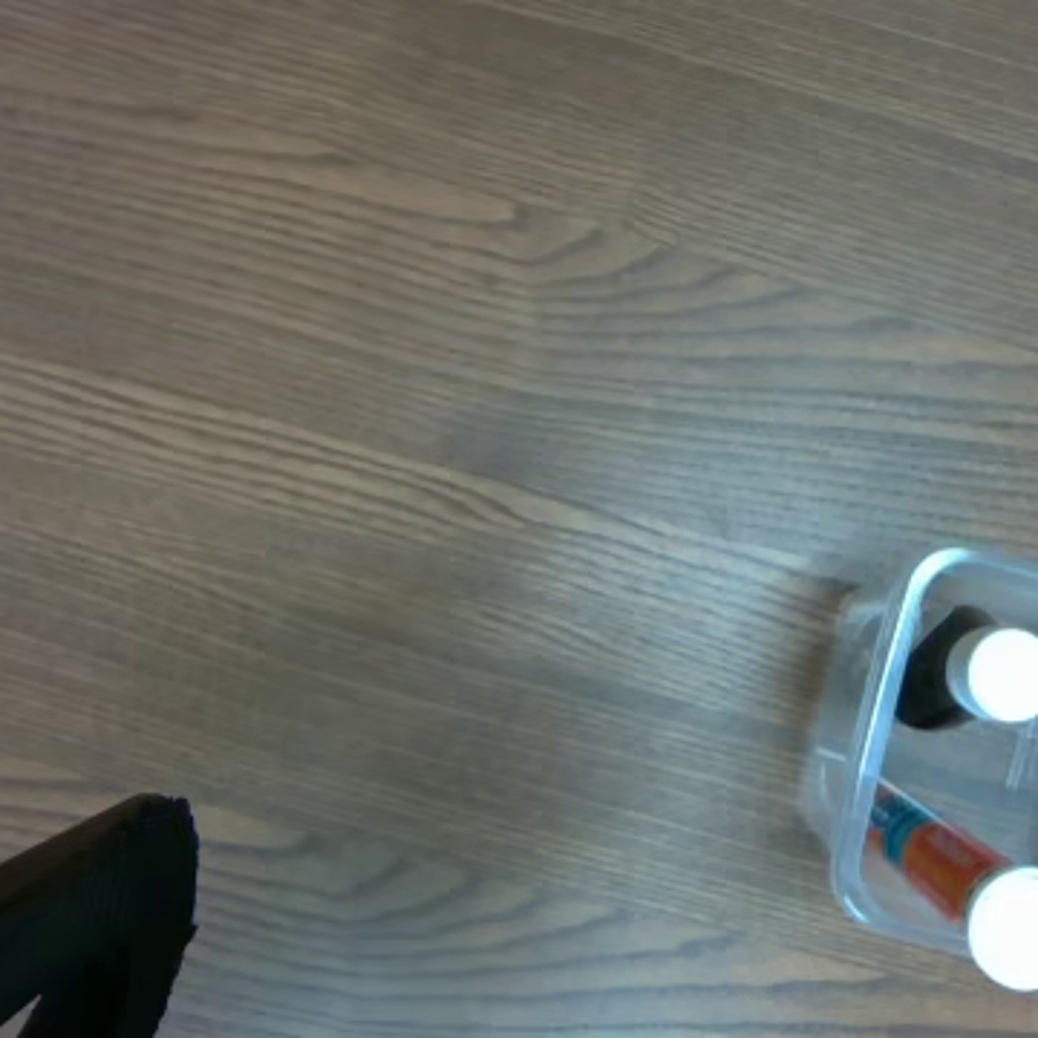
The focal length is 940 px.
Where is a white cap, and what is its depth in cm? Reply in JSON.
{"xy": [1001, 664], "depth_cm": 29.7}
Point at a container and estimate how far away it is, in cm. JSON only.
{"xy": [990, 774], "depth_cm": 41.2}
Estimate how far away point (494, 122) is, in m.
0.418
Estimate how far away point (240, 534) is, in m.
0.393
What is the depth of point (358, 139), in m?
0.412
